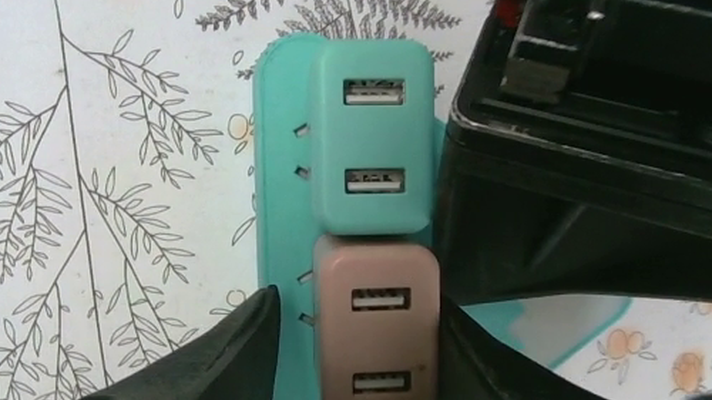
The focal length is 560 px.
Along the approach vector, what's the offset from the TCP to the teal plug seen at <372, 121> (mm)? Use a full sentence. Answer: The remaining forward travel before the fingers are even with the teal plug seen at <372, 121> is 12 millimetres.
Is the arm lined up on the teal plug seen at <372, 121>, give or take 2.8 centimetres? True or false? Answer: False
